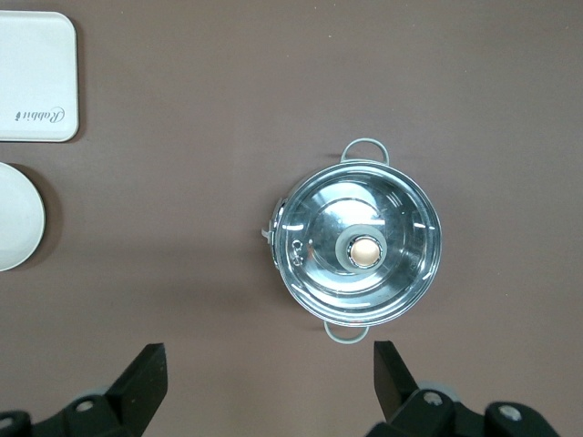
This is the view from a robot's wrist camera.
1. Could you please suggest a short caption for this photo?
Tabletop seen from a robot gripper
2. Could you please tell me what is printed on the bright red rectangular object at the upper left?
The rectangular object at the upper left is white rather than red, and the upside-down printing on it appears to read "Rabbit".
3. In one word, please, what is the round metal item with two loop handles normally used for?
Cooking
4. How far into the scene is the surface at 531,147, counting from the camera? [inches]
~24.6 in
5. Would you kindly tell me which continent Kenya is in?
Kenya is in Africa.
